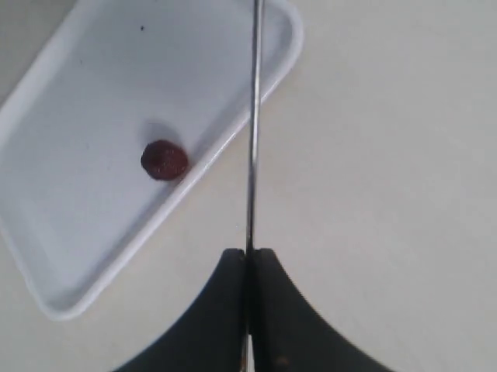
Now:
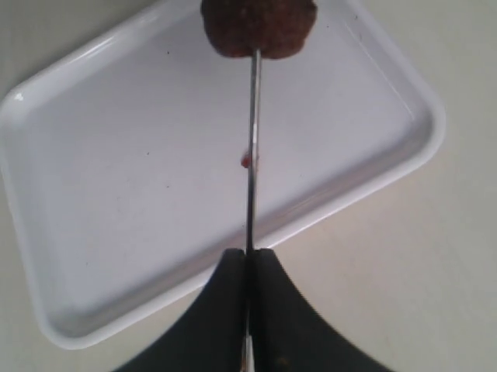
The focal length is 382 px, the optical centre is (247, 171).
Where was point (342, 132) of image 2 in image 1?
[227, 65]
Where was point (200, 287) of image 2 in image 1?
[151, 234]
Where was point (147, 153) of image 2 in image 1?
[87, 144]
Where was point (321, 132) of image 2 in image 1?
[211, 71]
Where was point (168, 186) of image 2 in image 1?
[108, 164]
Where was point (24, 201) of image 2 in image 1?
[9, 218]
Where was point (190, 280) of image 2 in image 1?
[139, 230]
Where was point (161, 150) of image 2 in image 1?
[97, 138]
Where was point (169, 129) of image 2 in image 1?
[98, 118]
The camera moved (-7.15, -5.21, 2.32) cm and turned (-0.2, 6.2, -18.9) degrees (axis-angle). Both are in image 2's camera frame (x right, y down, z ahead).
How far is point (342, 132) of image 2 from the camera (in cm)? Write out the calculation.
Match in image 1: (227, 65)
Lens distortion: small
Without the rotation = (227, 65) rotated by (0.2, -6.2, 18.9) degrees = (222, 55)
Parallax in x = 222 - 342 = -120 px
Pixels from centre = 222 - 247 = -25 px
Depth = (focal length * move right - pixels from centre * move ahead) / parallax = (382 * (-7.15) - (-25) * 2.32) / (-120) = (-2731.3 - (-58)) / (-120) = -2673.3 / (-120) = 22.3 cm
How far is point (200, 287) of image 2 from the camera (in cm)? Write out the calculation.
Match in image 1: (151, 234)
Lens distortion: small
Without the rotation = (151, 234) rotated by (0.2, -6.2, 18.9) degrees = (91, 192)
Parallax in x = 91 - 200 = -109 px
Pixels from centre = 91 - 247 = -156 px
Depth = (focal length * move right - pixels from centre * move ahead) / parallax = (382 * (-7.15) - (-156) * 2.32) / (-109) = (-2731.3 - (-361.92)) / (-109) = -2369.38 / (-109) = 21.7 cm
